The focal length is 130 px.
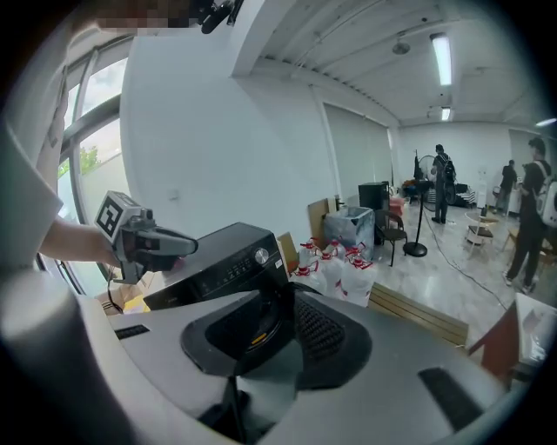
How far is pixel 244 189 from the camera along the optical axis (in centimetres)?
124.9

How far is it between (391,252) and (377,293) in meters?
1.142

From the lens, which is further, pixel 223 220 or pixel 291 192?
pixel 291 192

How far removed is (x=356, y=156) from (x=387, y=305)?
2747 millimetres

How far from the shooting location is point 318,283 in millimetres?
820

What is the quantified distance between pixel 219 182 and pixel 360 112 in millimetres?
3486

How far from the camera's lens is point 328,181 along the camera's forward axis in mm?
1805

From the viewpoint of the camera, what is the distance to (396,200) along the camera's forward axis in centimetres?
231.8

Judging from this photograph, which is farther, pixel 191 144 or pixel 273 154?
pixel 273 154

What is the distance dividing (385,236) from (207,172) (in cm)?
229.1

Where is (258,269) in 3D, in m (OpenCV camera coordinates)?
(-0.089, 0.211, 0.560)

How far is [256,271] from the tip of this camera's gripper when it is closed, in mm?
487

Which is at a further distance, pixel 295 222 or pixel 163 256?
pixel 295 222

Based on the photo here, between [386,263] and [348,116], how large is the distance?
2969 millimetres

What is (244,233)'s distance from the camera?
69.9 cm

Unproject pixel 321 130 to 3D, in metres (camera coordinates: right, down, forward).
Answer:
(0.628, -1.331, 1.598)

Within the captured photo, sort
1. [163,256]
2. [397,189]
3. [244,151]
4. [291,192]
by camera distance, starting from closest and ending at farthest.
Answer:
[163,256] < [244,151] < [291,192] < [397,189]

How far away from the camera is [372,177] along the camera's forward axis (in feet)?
9.420

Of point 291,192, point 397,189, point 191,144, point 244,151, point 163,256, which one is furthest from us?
point 397,189

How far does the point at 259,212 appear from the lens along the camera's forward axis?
54.12 inches

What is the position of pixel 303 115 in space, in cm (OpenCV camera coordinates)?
(33.3, -142.3, 141.2)

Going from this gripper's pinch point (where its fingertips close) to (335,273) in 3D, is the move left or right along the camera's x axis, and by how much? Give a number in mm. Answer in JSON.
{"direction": "right", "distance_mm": 499}

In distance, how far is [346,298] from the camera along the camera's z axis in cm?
93.8

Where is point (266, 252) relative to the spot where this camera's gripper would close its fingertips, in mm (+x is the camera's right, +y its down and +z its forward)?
(-43, 79, 461)

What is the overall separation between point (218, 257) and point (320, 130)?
201.9 cm

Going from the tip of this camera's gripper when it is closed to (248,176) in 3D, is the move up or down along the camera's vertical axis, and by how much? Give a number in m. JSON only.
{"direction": "up", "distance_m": 0.524}

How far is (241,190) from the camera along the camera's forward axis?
1.240m
